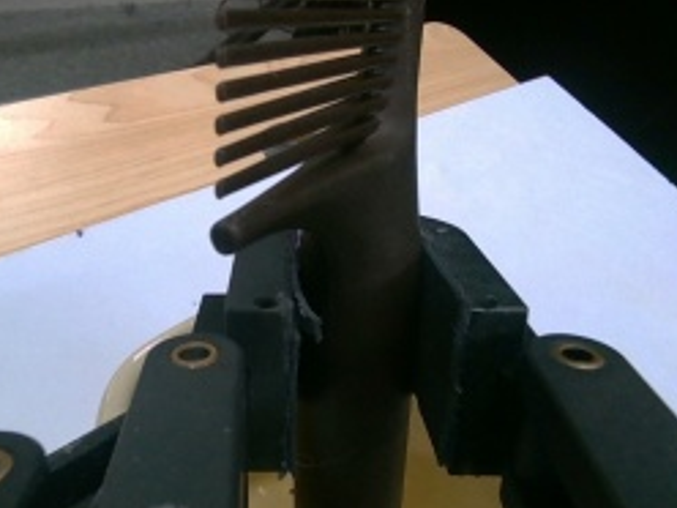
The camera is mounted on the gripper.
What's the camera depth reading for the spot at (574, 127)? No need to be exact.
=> 456 millimetres or so.
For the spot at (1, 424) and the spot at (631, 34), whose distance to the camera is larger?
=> The spot at (631, 34) is more distant.
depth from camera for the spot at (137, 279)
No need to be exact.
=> The camera is 238 millimetres from the spot at (137, 279).
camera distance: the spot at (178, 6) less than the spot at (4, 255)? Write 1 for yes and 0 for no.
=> 0
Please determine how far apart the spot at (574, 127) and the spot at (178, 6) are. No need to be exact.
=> It's about 1413 millimetres.
